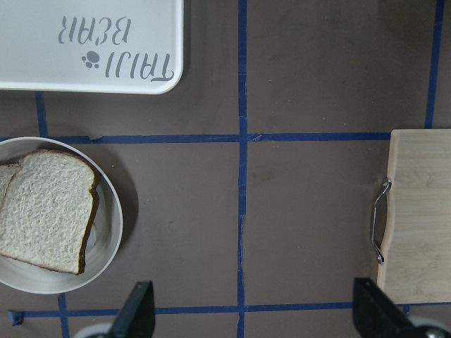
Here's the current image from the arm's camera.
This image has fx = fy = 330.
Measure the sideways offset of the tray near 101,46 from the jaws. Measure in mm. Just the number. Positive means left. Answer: +161
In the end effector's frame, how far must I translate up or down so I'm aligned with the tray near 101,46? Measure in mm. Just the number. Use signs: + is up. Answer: +181
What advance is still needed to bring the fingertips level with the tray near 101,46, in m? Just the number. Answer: 0.240
